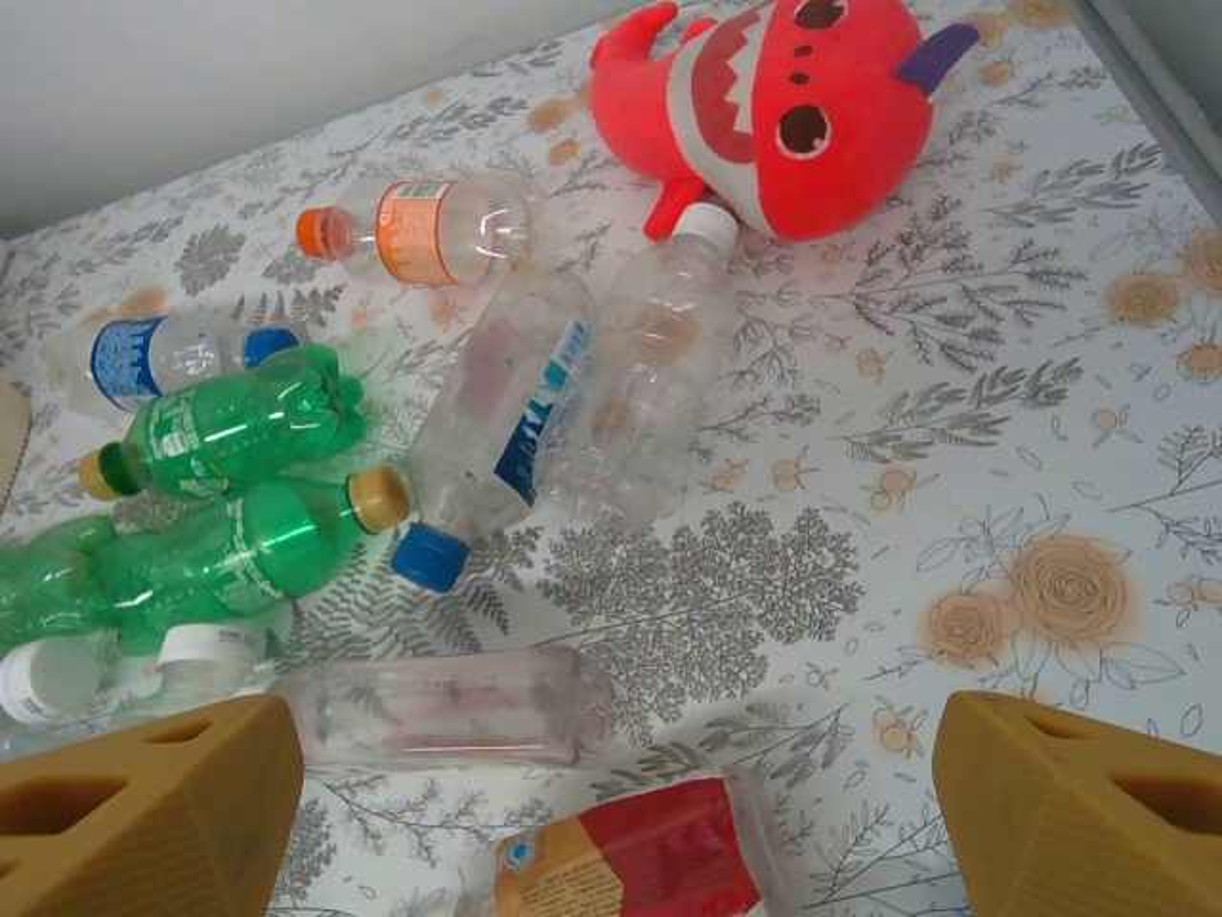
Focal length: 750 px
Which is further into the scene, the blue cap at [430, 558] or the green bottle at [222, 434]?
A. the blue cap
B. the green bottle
B. the green bottle
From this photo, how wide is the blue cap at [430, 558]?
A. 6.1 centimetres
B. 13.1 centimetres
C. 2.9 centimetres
C. 2.9 centimetres
